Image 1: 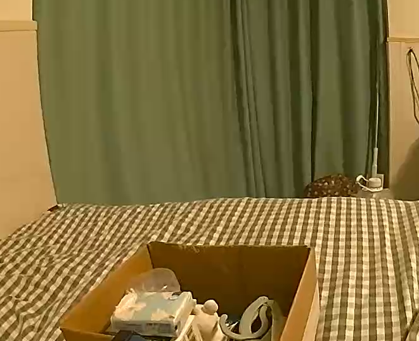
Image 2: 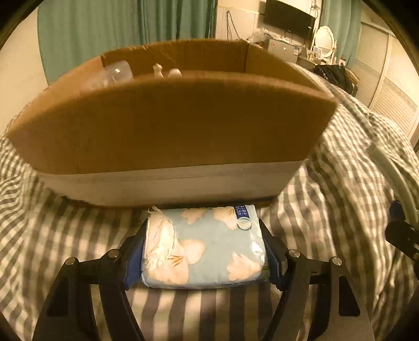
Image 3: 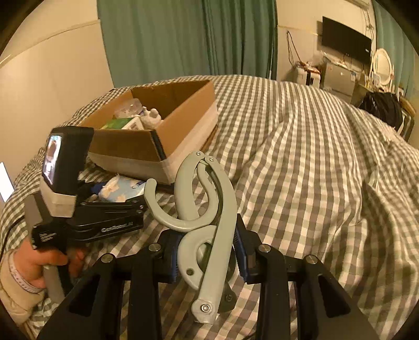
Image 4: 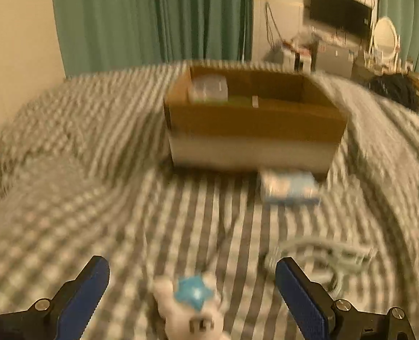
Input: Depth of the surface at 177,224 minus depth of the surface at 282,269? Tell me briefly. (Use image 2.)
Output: About 0.03 metres further away.
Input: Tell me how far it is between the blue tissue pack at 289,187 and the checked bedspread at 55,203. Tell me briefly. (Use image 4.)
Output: Close to 0.25 metres.
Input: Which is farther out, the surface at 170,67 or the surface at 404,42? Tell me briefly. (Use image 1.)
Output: It's the surface at 404,42.
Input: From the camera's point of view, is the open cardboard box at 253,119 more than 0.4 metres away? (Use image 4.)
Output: No
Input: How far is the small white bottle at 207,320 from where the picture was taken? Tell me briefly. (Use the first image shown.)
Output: Close to 0.38 metres.
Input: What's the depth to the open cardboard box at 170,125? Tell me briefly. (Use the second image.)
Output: Close to 0.06 metres.
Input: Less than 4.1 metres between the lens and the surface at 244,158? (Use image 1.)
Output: Yes
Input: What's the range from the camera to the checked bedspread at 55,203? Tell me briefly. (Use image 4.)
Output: Its depth is about 0.18 metres.
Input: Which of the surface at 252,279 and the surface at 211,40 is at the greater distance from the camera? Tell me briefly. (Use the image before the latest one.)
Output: That would be the surface at 211,40.
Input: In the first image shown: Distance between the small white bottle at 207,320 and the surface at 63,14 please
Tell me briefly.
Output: I'd say 1.01 metres.
